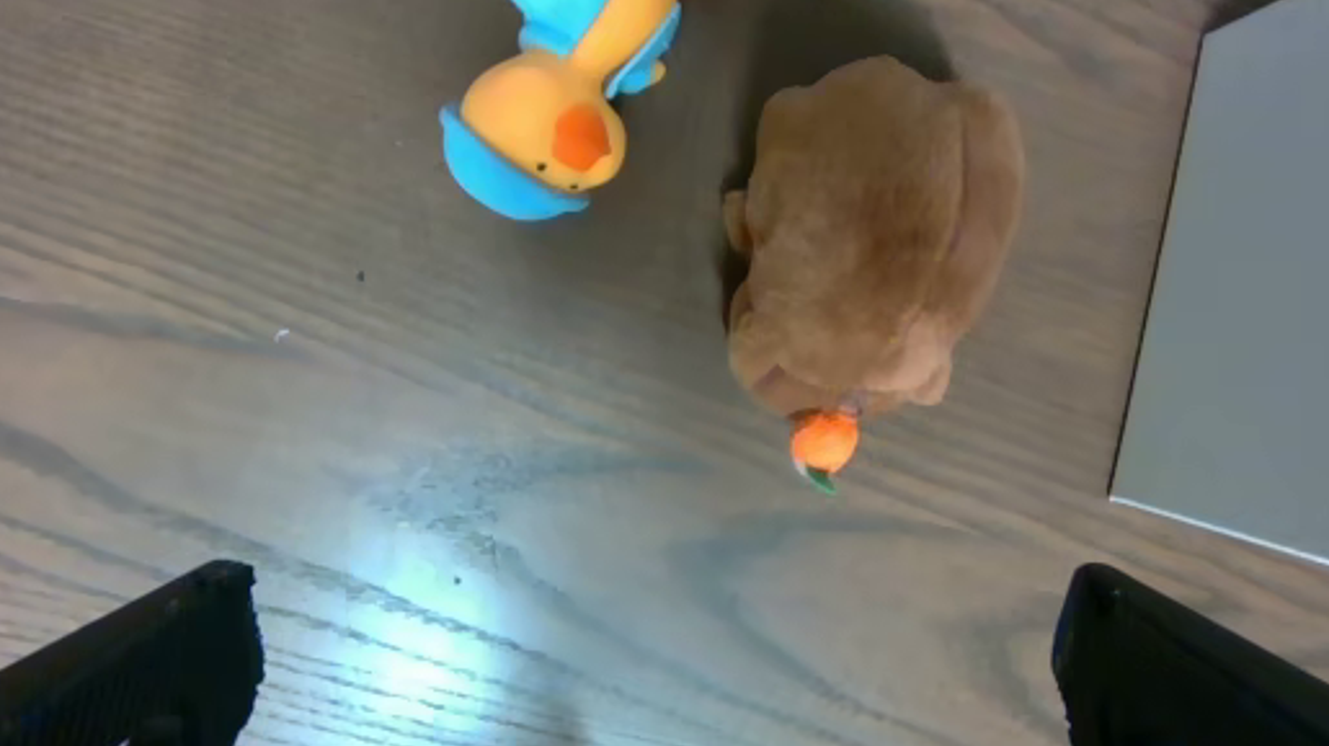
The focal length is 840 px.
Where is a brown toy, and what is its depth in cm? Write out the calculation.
Position in the image: (873, 220)
Edges: (785, 415), (929, 80)
Apparent size = √((929 − 785)² + (415 − 80)²) = 365 px
Real size ≈ 10.7 cm
Depth = focal length × real size / apparent size = 840 × 10.7 / 365 = 24.6 cm
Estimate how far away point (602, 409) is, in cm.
29.8
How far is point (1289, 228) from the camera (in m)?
0.261
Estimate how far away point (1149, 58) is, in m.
0.324
